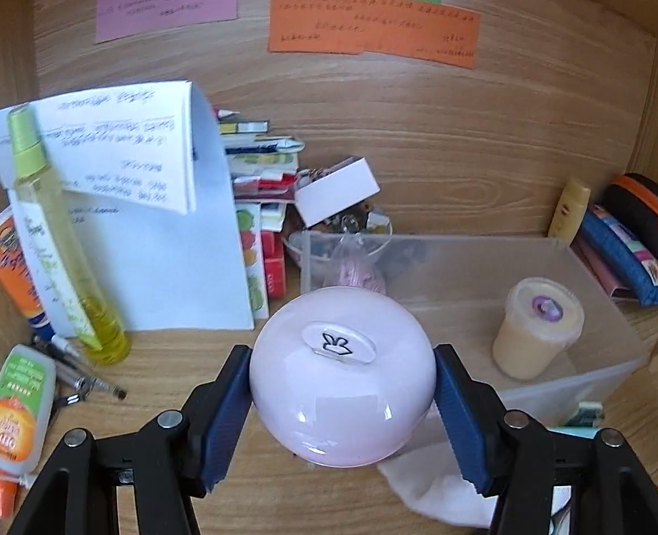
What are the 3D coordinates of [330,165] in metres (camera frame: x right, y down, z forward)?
(0.002, -0.107, 0.353)

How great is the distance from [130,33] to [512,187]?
0.472 metres

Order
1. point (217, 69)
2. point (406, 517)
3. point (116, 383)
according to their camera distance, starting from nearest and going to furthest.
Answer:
point (406, 517)
point (116, 383)
point (217, 69)

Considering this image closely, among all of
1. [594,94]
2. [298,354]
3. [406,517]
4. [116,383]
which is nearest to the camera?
[298,354]

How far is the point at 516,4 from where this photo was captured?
24.7 cm

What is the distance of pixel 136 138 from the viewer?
0.492ft

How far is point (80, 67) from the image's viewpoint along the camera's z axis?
24.0 centimetres

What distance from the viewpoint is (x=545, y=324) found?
21.5 cm

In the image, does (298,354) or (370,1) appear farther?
(370,1)

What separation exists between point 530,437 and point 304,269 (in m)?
0.191

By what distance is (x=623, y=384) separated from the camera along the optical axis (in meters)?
0.233

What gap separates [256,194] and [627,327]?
12.37 inches

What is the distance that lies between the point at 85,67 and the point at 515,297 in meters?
0.453

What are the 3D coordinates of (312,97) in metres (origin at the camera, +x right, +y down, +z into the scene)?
(-0.017, -0.165, 0.308)

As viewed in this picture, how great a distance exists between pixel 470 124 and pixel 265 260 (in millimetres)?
264

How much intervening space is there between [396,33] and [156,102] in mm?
247

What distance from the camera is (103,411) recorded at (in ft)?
0.711

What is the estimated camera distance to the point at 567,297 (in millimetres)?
233

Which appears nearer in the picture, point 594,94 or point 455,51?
point 455,51

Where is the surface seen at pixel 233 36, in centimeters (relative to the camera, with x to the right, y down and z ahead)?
(-9.1, -21.2, 25.9)

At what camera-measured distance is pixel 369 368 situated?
0.310 ft

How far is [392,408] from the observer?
0.090 m

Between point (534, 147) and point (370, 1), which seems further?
point (534, 147)
